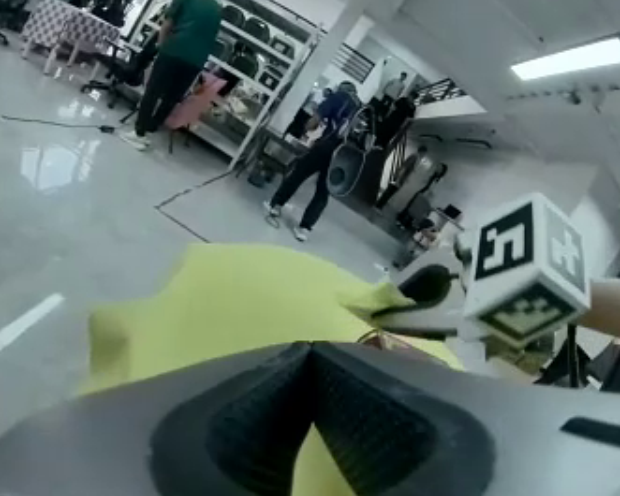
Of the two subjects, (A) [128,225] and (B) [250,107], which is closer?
(A) [128,225]

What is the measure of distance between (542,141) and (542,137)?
0.121 meters

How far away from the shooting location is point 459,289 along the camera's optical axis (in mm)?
236

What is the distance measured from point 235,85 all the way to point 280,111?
0.644 metres

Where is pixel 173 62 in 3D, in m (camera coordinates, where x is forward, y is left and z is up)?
(1.781, 1.085, 1.429)

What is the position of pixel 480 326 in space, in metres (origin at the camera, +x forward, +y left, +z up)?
(0.177, -0.116, -0.056)

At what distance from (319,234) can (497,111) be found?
3.078m

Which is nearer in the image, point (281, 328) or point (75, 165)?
point (281, 328)

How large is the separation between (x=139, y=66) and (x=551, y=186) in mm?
5455

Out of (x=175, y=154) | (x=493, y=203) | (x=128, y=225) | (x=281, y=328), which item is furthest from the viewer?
(x=493, y=203)

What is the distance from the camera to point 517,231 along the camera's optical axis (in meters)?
0.159

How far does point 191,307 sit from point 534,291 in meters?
0.288

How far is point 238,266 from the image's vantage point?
388 millimetres

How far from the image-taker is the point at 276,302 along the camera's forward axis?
0.373m

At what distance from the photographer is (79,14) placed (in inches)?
68.54

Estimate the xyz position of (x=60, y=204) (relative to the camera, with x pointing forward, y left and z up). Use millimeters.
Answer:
(1116, 1237, 174)

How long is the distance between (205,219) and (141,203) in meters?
0.463

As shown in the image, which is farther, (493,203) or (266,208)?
(493,203)

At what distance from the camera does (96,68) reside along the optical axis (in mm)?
2513

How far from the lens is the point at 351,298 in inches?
12.06

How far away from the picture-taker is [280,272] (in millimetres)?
444

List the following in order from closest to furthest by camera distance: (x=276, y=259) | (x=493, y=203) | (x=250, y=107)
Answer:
(x=276, y=259) → (x=250, y=107) → (x=493, y=203)

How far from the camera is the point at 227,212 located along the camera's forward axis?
2214 mm
